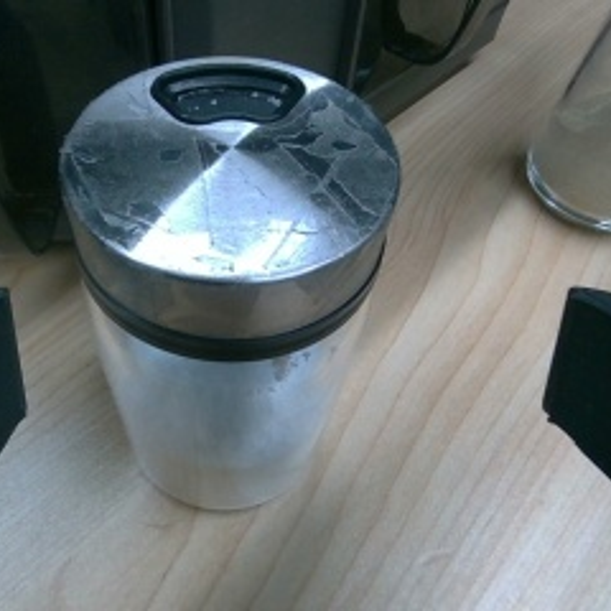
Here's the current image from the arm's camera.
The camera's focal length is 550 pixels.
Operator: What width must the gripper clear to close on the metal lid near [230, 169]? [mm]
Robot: About 49 millimetres across.
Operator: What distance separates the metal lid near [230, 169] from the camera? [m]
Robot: About 0.086 metres.
